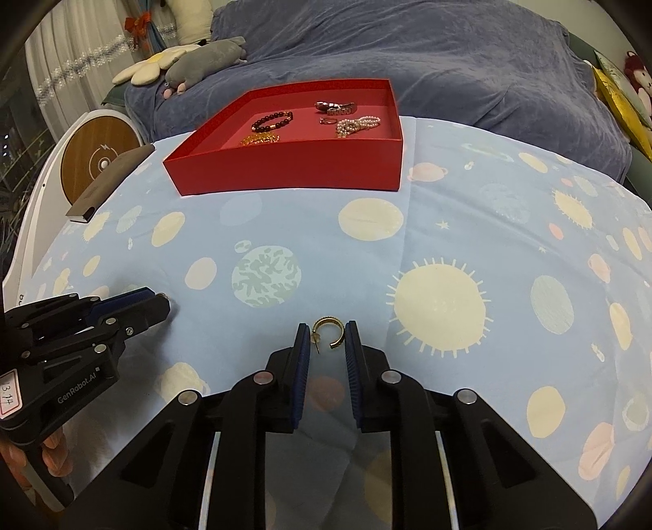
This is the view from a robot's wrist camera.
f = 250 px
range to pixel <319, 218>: 0.197 m
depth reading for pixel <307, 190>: 0.220 m
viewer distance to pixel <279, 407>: 0.068 m
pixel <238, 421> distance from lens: 0.057 m
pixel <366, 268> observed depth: 0.164 m
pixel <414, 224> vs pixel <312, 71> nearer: Pixel <414, 224>
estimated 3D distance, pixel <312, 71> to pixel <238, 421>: 0.873 m
